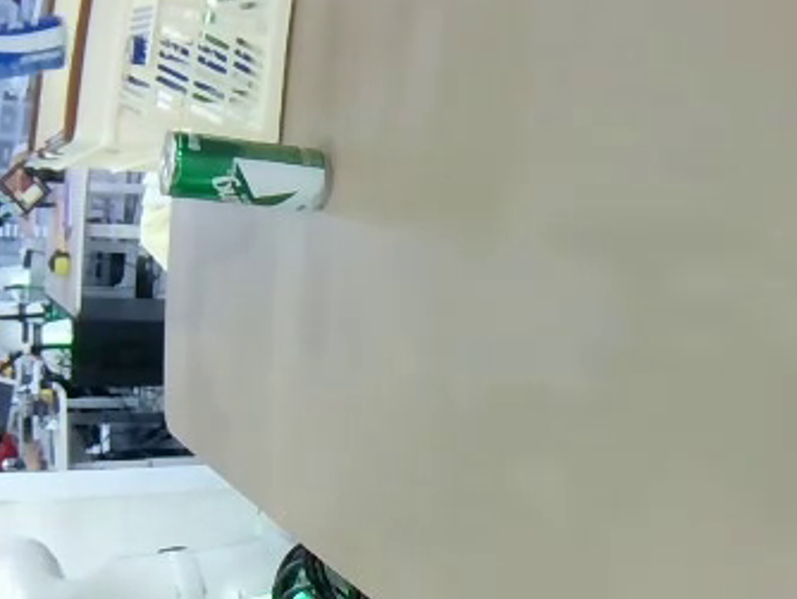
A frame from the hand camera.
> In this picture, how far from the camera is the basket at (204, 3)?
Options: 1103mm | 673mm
673mm
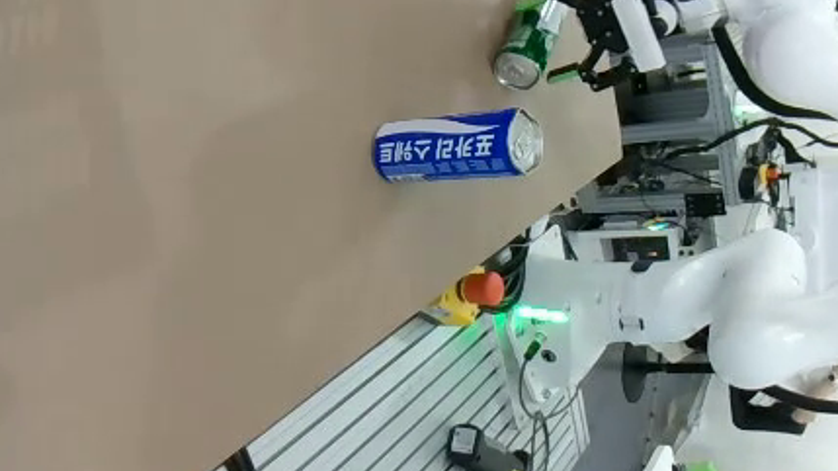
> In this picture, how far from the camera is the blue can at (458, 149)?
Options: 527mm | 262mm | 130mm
527mm
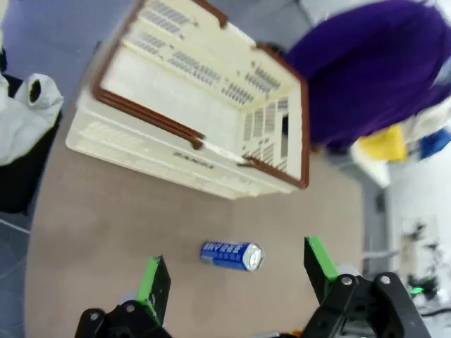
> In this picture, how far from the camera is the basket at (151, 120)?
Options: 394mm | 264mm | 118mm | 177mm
264mm
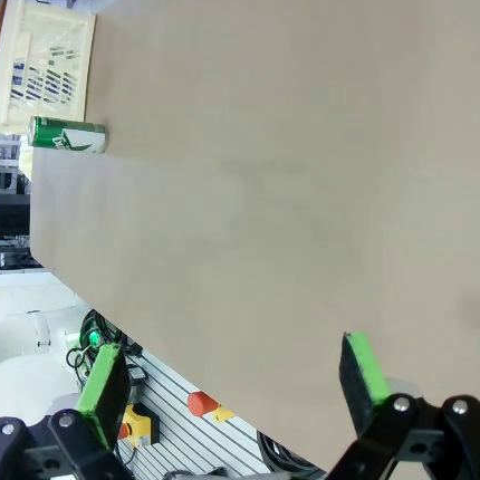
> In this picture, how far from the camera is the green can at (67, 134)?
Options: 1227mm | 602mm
602mm
